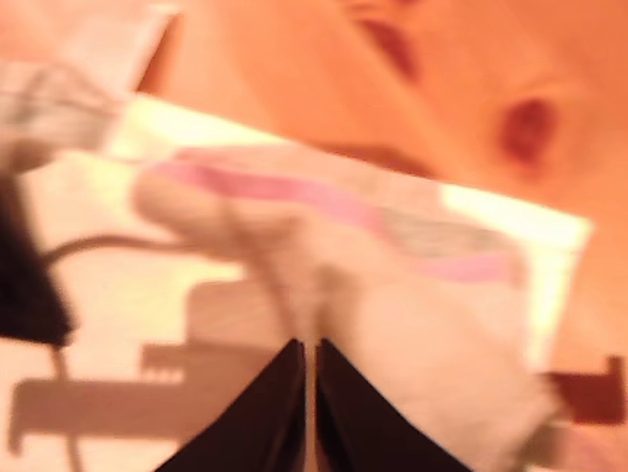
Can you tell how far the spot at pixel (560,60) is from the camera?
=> Approximately 230 mm.
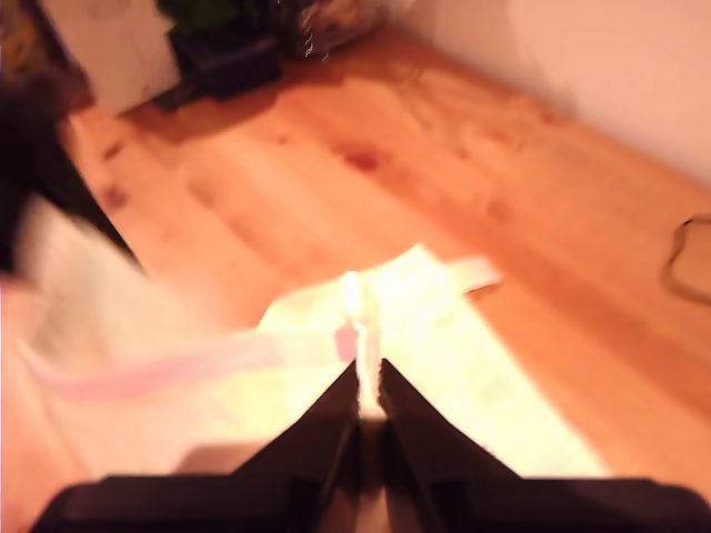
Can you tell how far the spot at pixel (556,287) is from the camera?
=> Approximately 408 mm.
